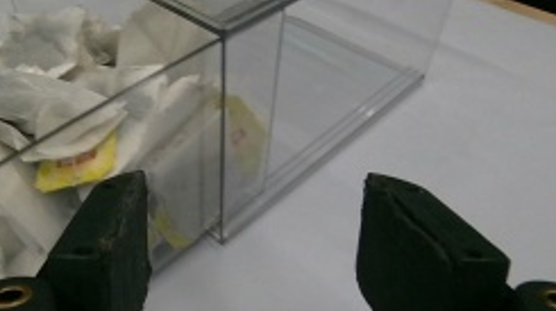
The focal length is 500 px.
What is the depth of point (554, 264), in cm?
22.4
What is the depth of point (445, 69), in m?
0.330
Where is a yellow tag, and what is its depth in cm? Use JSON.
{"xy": [73, 171], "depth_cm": 16.5}
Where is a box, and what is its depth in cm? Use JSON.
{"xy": [69, 53], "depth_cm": 20.5}
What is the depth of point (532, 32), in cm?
35.9
